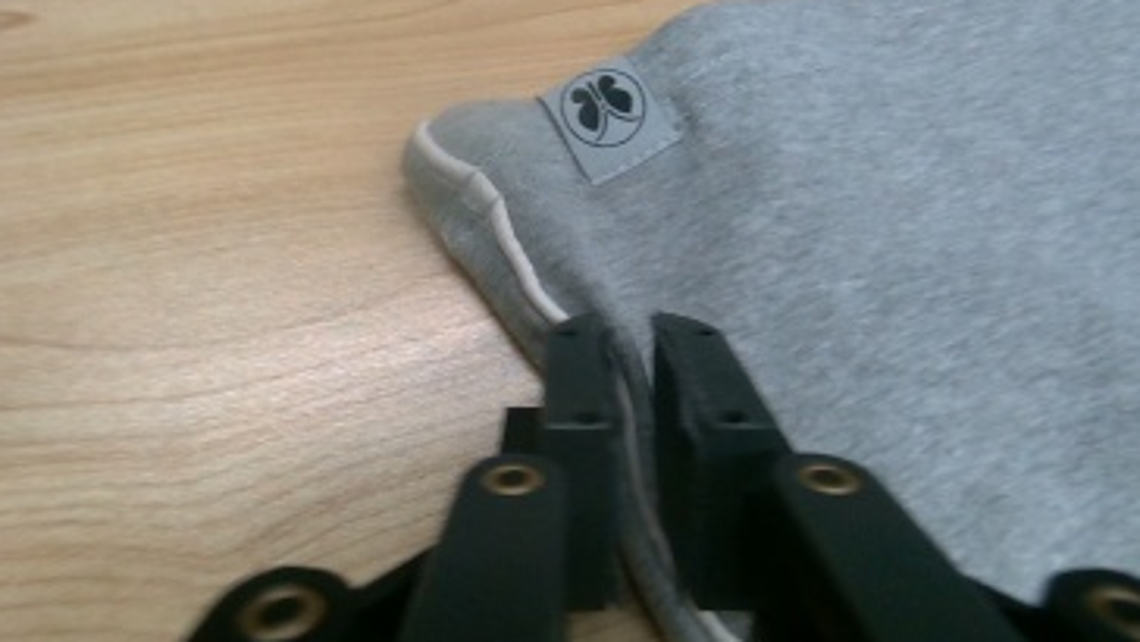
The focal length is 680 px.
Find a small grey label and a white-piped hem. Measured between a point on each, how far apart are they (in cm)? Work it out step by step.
Small grey label: pixel (612, 108), depth: about 11.5 cm
White-piped hem: pixel (524, 277), depth: about 9.7 cm
Difference across the image: about 3.3 cm
Depth difference = 11.5 - 9.7 = 1.8 cm
Total distance = sqrt(difference across the image^2 + depth difference^2) = sqrt(3.3^2 + 1.8^2) = 3.8 cm
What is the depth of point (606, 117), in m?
0.114
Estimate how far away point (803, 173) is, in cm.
11.2
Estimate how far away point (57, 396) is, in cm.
10.4
